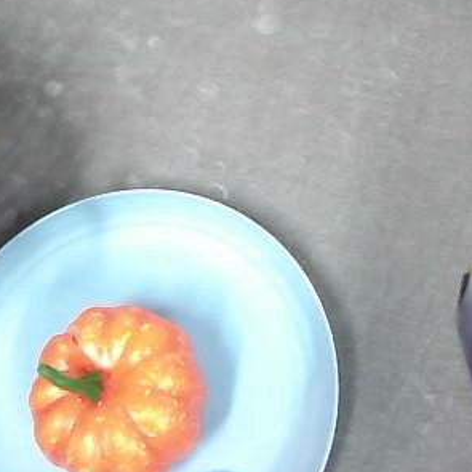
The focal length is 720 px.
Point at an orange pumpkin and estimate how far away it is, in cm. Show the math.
Position in the image: (117, 396)
Edge pixels: (31, 396), (204, 396)
Span in the image = 204 - 31 = 173 px
Actual span ~ 7.6 cm
Distance = focal length * actual span / span in the image = 720 * 7.6 / 173 = 31.6 cm
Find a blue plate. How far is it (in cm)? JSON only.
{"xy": [176, 255], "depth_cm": 39.8}
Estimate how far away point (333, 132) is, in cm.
43.3
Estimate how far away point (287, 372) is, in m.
0.364
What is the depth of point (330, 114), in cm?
43.9
